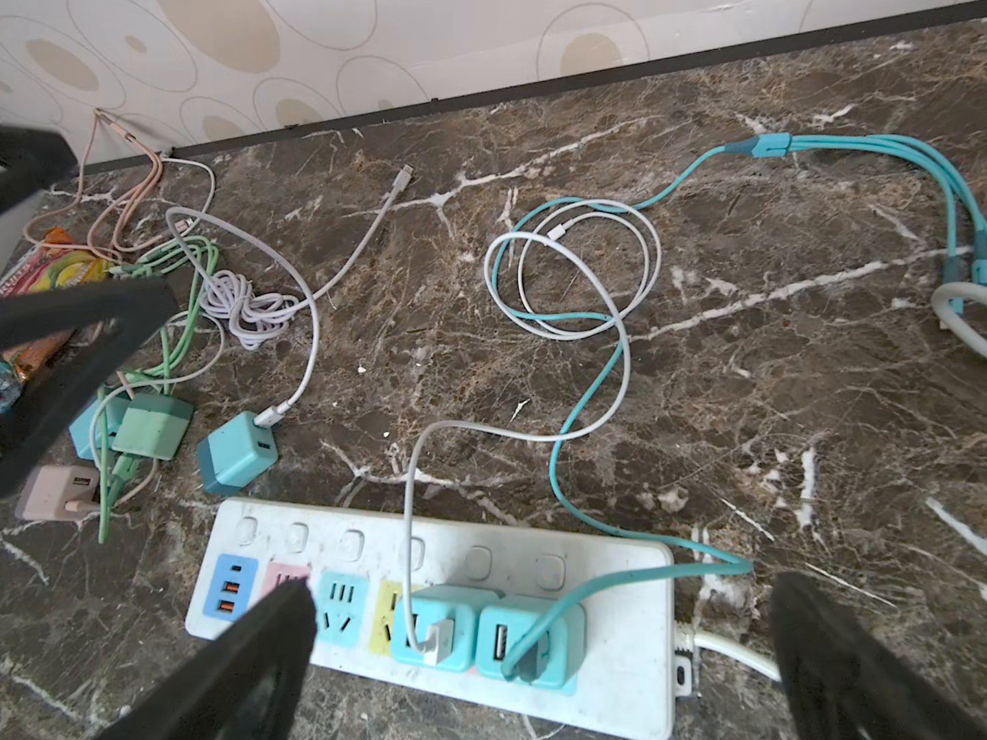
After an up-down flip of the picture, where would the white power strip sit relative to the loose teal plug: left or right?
right

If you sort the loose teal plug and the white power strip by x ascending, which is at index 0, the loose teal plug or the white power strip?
the loose teal plug

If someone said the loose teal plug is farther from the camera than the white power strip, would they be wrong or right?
right

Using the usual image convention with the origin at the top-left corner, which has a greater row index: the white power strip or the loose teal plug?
the white power strip

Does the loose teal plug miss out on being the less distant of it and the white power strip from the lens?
yes

